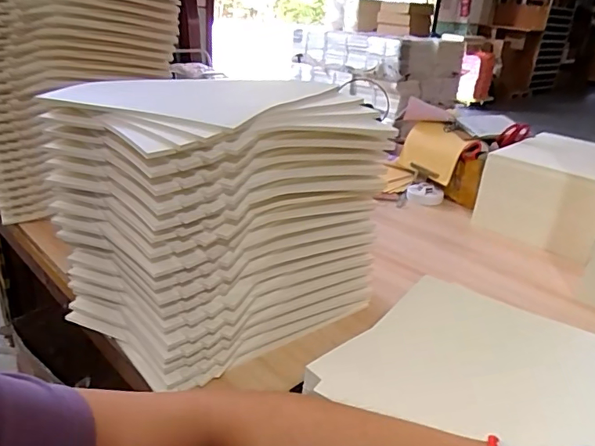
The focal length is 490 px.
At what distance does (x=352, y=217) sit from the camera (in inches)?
28.10

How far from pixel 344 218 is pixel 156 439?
443 millimetres

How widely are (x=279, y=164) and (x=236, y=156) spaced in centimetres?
8.2

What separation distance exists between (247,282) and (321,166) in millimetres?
176

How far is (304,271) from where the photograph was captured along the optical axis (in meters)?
0.688

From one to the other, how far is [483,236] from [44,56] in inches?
37.70

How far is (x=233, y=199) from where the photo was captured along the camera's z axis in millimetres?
533

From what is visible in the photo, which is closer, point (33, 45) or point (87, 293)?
point (87, 293)

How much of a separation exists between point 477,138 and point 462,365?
30.15 inches

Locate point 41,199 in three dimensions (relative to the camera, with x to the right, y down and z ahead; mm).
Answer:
(-508, -47, 966)

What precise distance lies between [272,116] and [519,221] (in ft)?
2.417

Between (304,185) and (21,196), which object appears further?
(21,196)

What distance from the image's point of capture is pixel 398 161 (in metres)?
1.353

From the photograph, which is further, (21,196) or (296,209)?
(21,196)

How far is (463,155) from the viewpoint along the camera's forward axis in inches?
46.72

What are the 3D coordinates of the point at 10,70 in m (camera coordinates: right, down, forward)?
(-0.511, -0.271, 0.866)

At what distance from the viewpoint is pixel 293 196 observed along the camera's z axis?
0.615 metres

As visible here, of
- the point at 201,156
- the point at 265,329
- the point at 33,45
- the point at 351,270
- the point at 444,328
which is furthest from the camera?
the point at 33,45

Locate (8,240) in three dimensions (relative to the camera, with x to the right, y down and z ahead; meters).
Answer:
(-0.818, 0.050, 1.376)

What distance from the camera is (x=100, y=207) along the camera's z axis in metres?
0.594

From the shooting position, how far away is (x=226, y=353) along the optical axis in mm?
617

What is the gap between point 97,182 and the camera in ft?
1.904

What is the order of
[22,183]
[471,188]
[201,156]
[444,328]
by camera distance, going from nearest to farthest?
[201,156], [444,328], [22,183], [471,188]
